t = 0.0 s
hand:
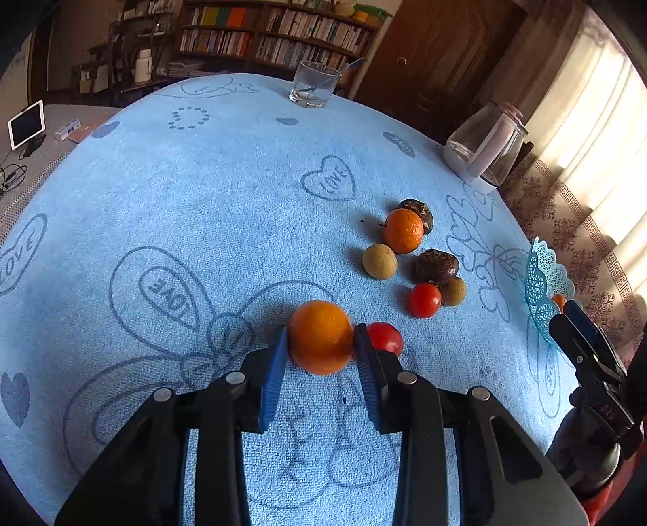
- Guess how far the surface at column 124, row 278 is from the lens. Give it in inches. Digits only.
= 5
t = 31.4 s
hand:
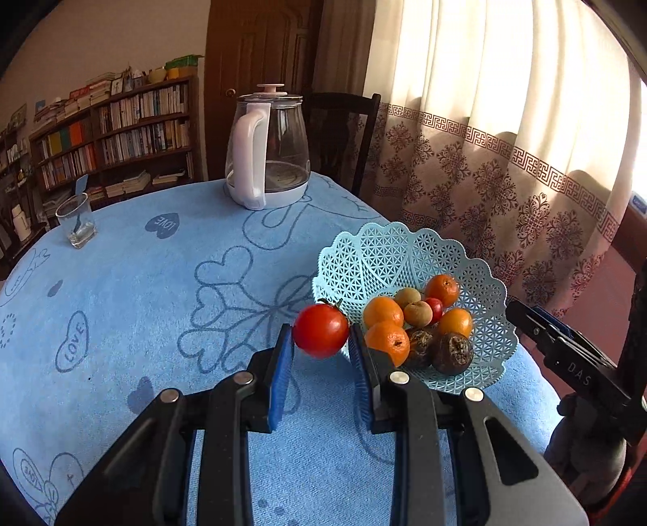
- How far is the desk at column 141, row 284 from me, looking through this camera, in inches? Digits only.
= 10
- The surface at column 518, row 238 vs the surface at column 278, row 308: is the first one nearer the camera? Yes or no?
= no
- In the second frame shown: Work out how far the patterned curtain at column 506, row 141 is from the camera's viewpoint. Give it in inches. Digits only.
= 21
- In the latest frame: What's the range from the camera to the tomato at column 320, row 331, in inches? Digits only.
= 4
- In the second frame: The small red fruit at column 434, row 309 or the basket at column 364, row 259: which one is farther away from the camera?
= basket
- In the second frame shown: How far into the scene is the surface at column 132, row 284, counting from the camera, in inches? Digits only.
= 10
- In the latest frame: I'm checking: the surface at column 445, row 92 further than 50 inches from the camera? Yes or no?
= no
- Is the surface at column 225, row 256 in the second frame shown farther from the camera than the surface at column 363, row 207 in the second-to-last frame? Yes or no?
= yes
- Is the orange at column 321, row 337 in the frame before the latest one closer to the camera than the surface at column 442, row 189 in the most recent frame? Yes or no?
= yes
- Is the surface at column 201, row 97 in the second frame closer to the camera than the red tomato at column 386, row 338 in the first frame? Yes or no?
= no
